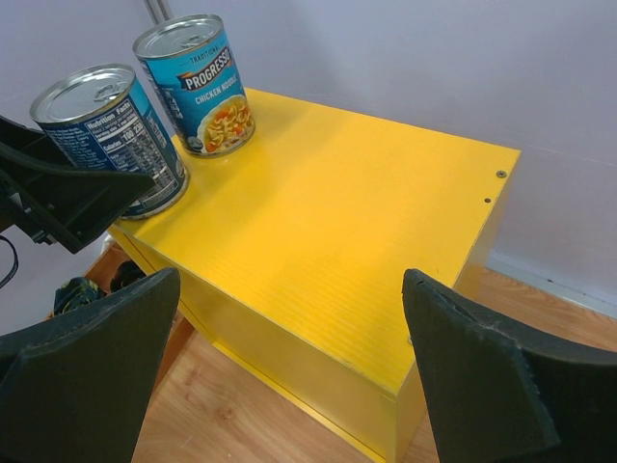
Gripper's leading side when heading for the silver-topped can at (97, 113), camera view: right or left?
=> left
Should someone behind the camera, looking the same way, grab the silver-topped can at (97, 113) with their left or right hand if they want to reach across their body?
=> right
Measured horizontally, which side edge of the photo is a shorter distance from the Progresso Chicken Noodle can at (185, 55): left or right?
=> left
